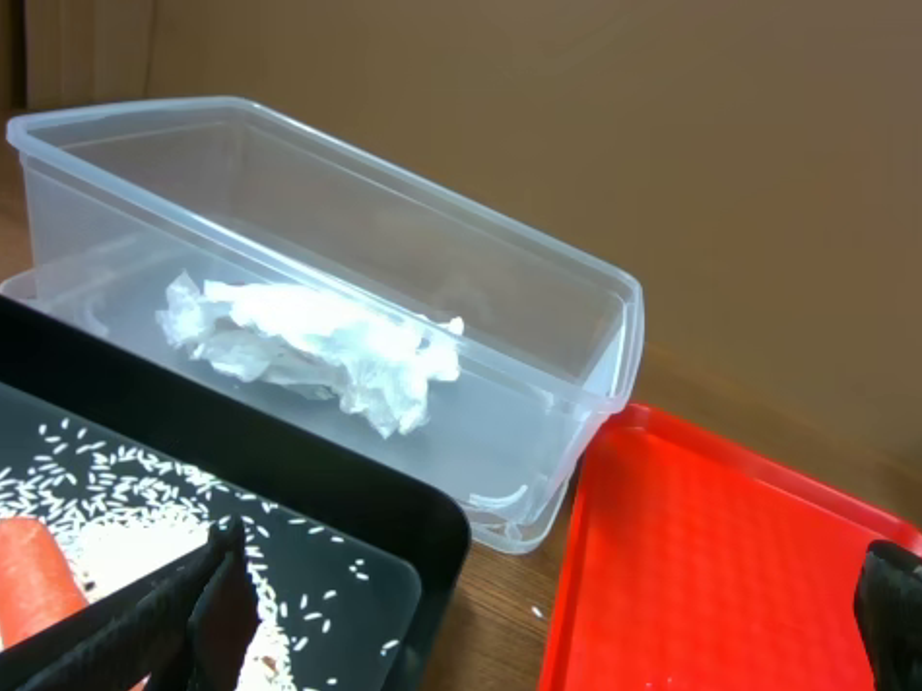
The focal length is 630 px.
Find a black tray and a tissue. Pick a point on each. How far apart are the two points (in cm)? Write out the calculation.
Black tray: pixel (26, 371), depth ≈ 28.9 cm
Tissue: pixel (290, 336), depth ≈ 32.7 cm
Difference across the image ≈ 10.9 cm
Depth difference = 32.7 − 28.9 = 3.8 cm
Straight-line distance = √(difference across the image² + depth difference²) = √(10.9² + 3.8²) = 11.5 cm
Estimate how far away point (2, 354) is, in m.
0.288
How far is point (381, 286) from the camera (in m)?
0.487
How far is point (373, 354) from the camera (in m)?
0.325
